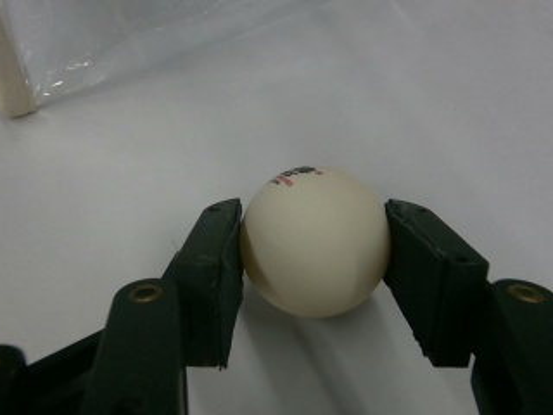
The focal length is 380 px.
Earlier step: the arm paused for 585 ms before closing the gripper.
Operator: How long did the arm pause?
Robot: 585 ms
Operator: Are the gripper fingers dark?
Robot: Yes, they are dark.
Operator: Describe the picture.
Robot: Two dark gripper fingers hold an off-white ball with small printed markings over a pale surface, with clear plastic at the top left.
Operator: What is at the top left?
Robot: It is a sheet of clear plastic that looks like a bag.
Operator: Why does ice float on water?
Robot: Ice floats because it is less dense than liquid water.
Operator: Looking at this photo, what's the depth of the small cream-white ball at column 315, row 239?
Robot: Roughly 7.1 cm.
